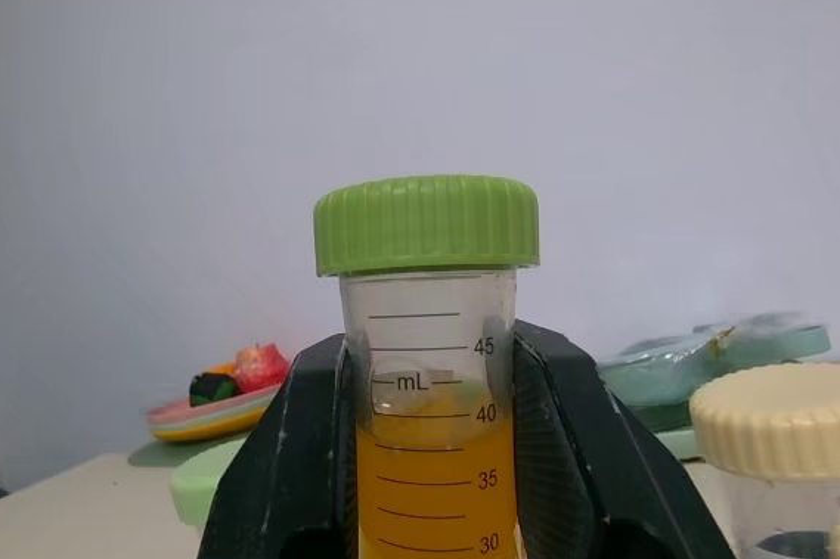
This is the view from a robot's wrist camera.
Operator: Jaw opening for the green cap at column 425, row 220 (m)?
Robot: 0.012 metres
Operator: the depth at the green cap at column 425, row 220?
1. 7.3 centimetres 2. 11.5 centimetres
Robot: 1.
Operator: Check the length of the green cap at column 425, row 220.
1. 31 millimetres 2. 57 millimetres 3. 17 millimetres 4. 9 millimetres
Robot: 1.
